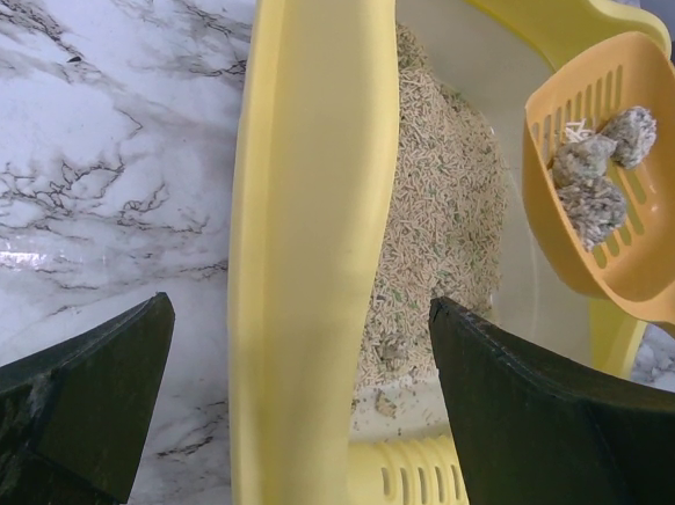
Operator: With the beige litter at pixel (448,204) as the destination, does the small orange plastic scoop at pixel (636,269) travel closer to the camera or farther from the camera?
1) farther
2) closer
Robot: 1
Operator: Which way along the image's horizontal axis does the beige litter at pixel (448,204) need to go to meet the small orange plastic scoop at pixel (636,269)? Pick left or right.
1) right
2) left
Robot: 1
